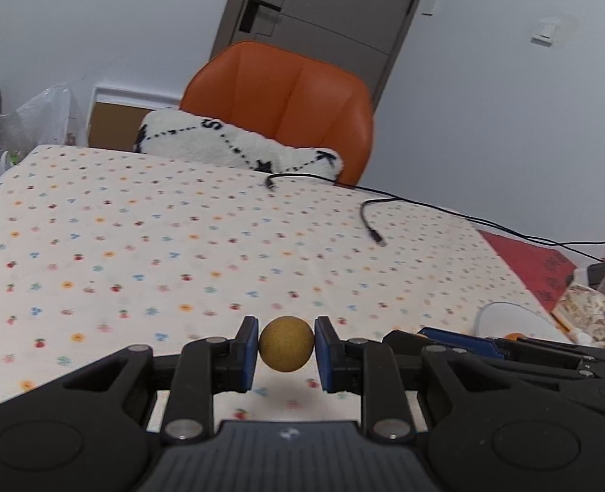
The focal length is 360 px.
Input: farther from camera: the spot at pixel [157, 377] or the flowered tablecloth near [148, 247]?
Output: The flowered tablecloth near [148, 247].
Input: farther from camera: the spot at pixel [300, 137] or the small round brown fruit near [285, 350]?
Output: The spot at pixel [300, 137].
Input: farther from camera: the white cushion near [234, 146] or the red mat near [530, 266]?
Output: The white cushion.
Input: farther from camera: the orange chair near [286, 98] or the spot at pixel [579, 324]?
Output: The orange chair near [286, 98].
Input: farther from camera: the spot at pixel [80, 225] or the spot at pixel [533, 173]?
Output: The spot at pixel [533, 173].
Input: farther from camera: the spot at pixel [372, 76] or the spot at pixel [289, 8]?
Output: The spot at pixel [372, 76].
